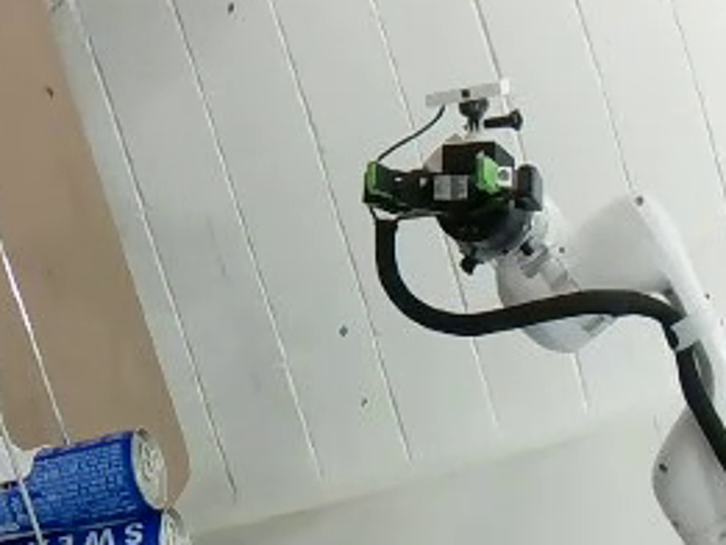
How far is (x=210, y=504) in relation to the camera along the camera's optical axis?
6.981 feet

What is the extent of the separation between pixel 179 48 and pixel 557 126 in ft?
2.509

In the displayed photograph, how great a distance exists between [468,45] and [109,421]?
125.6 centimetres

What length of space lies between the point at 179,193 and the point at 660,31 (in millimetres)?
1021

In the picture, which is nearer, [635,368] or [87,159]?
[87,159]

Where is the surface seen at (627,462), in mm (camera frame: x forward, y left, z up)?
(1980, -545, -377)

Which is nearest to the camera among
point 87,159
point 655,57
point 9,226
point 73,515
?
point 73,515

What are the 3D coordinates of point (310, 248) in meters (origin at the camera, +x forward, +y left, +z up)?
(2.019, 0.105, 0.048)

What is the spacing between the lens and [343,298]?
2033 mm

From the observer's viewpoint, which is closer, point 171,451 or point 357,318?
point 171,451

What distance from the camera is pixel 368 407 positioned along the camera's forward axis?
206.7 cm

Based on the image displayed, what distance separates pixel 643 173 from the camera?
6.431ft

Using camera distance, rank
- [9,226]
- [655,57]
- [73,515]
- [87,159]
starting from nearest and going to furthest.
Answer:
[73,515] < [9,226] < [87,159] < [655,57]

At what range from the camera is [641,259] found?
0.856 metres

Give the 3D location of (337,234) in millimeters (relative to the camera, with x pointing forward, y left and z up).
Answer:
(2012, 48, 76)

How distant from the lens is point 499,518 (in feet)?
6.603

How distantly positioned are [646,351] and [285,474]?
0.802 metres

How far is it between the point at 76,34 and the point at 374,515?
1.173 metres

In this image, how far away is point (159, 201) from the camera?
2021mm

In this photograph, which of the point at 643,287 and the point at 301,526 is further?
the point at 301,526

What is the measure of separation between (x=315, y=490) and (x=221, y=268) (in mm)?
517

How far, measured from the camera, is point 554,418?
2043mm

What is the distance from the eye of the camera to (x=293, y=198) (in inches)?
78.93
